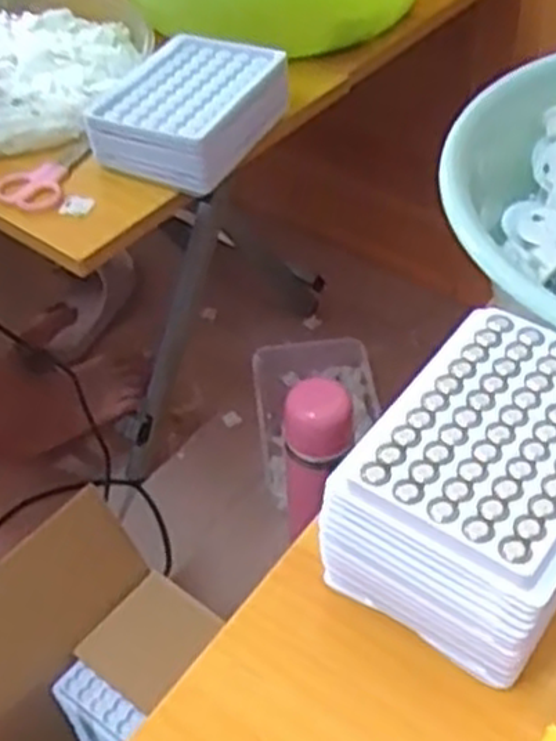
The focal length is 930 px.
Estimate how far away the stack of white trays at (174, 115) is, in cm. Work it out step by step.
Edges: (85, 113), (285, 113)
Actual size: about 14.7 cm
Size in pixels = 285 - 85 = 200 px
Distance = focal length * actual size / size in pixels = 930 * 14.7 / 200 = 68.4 cm
